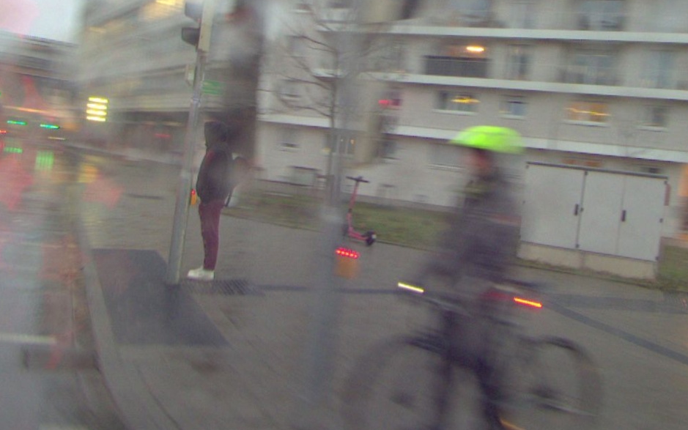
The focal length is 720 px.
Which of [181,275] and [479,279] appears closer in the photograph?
[479,279]

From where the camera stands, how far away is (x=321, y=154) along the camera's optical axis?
4591 centimetres

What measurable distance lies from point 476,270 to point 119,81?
67616mm

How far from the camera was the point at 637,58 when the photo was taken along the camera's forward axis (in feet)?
122

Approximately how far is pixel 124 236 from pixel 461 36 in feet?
107

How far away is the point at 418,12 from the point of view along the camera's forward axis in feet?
13.1

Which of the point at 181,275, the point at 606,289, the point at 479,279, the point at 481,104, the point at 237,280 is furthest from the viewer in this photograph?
the point at 481,104

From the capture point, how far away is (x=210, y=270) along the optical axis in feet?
28.7

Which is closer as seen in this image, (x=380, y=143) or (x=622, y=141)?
(x=380, y=143)

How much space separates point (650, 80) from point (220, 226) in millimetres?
33771

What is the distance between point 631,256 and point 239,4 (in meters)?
41.1

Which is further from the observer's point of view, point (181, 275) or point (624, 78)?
point (624, 78)

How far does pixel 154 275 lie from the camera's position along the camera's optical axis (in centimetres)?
873

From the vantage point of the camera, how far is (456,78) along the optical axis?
1605 inches

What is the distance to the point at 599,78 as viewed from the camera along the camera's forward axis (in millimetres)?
37339

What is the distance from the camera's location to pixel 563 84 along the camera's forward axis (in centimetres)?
3820

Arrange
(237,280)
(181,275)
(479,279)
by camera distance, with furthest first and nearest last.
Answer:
(237,280) → (181,275) → (479,279)

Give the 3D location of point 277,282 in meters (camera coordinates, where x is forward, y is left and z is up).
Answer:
(9.03, 0.82, -0.80)

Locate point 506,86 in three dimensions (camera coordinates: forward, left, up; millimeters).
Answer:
(39580, -9004, 6866)

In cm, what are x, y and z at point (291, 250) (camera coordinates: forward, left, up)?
(1197, 87, -55)

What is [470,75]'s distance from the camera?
133ft

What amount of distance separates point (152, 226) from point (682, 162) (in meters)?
31.2

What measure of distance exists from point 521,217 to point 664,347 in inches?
187
